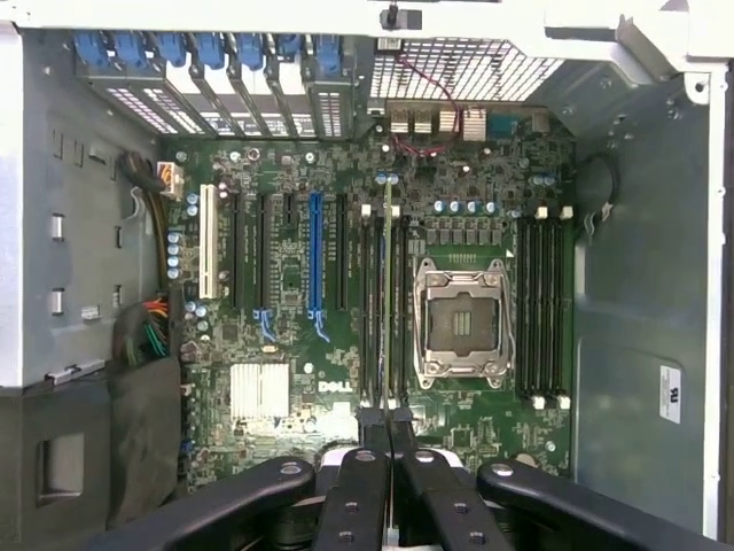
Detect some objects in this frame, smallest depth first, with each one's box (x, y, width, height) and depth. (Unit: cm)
- blue plastic latch: [155, 32, 32, 36], 22.7 cm
- blue plastic latch: [73, 31, 37, 37], 22.8 cm
- blue plastic latch: [195, 33, 30, 36], 22.9 cm
- blue plastic latch: [112, 31, 36, 38], 22.9 cm
- blue plastic latch: [314, 34, 27, 42], 23.2 cm
- blue plastic latch: [236, 33, 28, 38], 23.3 cm
- blue plastic latch: [278, 34, 24, 23], 23.4 cm
- white PCI slot: [198, 185, 20, 113], 34.0 cm
- black RAM slot: [255, 194, 16, 116], 34.6 cm
- black RAM slot: [283, 192, 14, 35], 34.8 cm
- blue PCIe slot: [307, 192, 23, 150], 34.9 cm
- black RAM slot: [229, 194, 16, 116], 34.9 cm
- black RAM slot: [336, 194, 13, 117], 35.0 cm
- black RAM slot: [359, 219, 15, 185], 35.5 cm
- black RAM slot: [393, 216, 19, 190], 35.5 cm
- green computer motherboard: [163, 111, 410, 378], 35.6 cm
- black RAM slot: [369, 217, 15, 189], 35.6 cm
- black RAM slot: [553, 222, 14, 173], 35.9 cm
- black RAM slot: [515, 219, 15, 178], 36.0 cm

